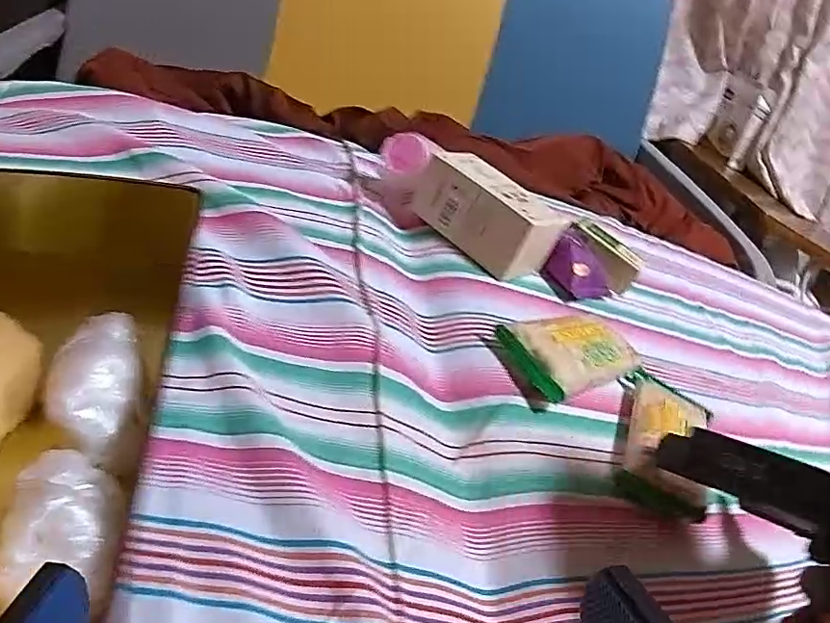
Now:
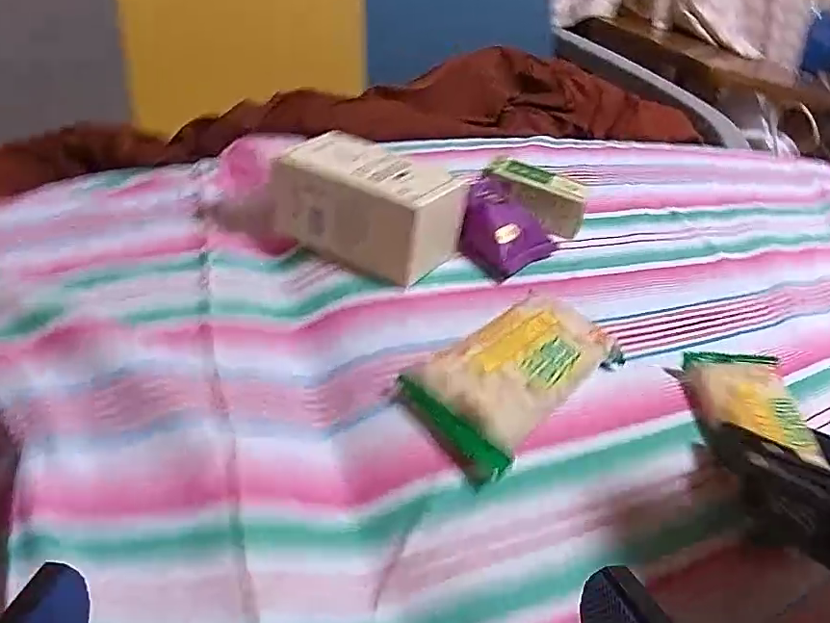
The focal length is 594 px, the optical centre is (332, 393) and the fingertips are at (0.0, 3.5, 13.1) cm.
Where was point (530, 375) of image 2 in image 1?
[584, 355]
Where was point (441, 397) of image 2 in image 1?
[524, 346]
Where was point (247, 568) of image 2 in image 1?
[378, 407]
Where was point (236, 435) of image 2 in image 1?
[378, 325]
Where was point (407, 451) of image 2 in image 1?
[491, 376]
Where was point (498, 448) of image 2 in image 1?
[558, 386]
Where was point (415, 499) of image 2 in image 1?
[493, 405]
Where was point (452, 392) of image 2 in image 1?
[531, 346]
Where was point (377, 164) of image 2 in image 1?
[505, 187]
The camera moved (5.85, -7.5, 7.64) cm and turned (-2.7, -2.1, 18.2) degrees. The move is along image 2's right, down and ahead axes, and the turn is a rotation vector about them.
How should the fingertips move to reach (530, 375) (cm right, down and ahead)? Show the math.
In image 1: (584, 355)
Lens distortion: too large to triangulate
Estimated depth ≈ 23.6 cm
Right of the camera ≈ 8.2 cm
Down from the camera ≈ -0.7 cm
From the fingertips = (right, down, depth) - fingertips = (8.2, -0.7, 23.6) - (0.0, 3.5, 13.1) = (8.2, -4.2, 10.5) cm
Would the fingertips close on that exact spot? no
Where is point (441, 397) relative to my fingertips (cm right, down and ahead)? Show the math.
In image 1: (524, 346)
Lens distortion: small
Corrected for the turn = (524, 346) rotated by (2.7, 2.1, -18.2) degrees = (520, 255)
Disparity in y = 255 - 397 = -142 px
Pixels from centre = 255 - 393 = -138 px
Depth = (focal length · move down - pixels from centre · move ahead) / disparity = (594 · (-7.5) - (-138) · 7.64) / (-142) = (-4455 - (-1054.32)) / (-142) = -3400.68 / (-142) = 23.9 cm
Right of the camera = (x - centre x) · depth / focal length = (441 - 332) · 23.9 / 594 = 4.4 cm
Down from the camera = (y - centre y) · depth / focal length = (397 - 393) · 23.9 / 594 = 0.2 cm
From the fingertips = (right, down, depth) - fingertips = (4.4, 0.2, 23.9) - (0.0, 3.5, 13.1) = (4.4, -3.3, 10.8) cm
Would the fingertips close on that exact spot? no
